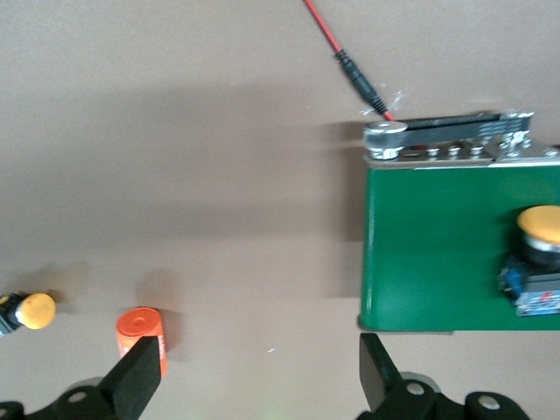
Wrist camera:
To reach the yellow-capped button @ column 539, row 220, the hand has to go right.
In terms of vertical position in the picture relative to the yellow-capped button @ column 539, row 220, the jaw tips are further down.
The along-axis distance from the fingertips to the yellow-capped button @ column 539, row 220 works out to 0.07 m.
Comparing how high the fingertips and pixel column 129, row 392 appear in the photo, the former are higher.
